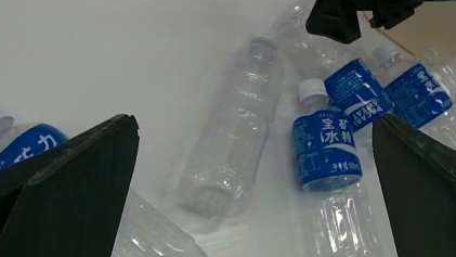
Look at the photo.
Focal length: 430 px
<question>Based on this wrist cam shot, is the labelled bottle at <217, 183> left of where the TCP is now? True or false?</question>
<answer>True</answer>
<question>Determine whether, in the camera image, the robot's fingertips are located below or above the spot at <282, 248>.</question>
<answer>Above</answer>
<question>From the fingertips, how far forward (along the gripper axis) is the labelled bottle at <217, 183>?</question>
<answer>~3.4in</answer>
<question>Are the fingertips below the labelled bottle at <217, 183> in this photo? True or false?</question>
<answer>False</answer>
